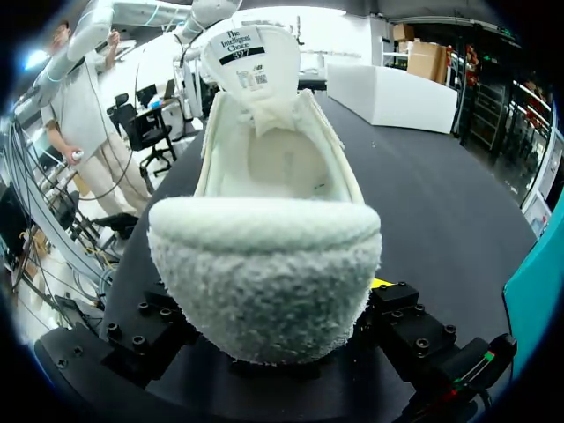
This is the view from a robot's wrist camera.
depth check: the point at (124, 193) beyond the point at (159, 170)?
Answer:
no
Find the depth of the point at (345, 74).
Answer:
approximately 41.4 centimeters
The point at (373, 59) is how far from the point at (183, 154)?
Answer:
approximately 510.5 centimeters
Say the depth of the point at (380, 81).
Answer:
approximately 28.4 centimeters
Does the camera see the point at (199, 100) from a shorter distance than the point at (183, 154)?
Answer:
no
